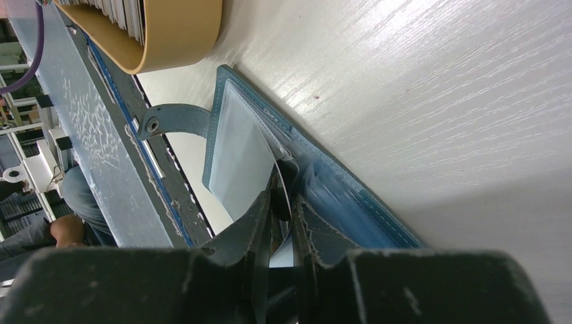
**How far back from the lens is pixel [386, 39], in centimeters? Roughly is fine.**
Estimated at 10 centimeters.

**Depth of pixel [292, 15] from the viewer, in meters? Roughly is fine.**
That's 0.12 meters.

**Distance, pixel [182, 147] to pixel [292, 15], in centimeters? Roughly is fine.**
Just about 16 centimeters.

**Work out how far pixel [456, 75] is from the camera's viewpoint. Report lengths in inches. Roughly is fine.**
3 inches or so.

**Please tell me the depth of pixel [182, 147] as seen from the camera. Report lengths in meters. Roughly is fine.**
0.24 meters.

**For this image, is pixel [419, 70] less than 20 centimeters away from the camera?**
Yes.

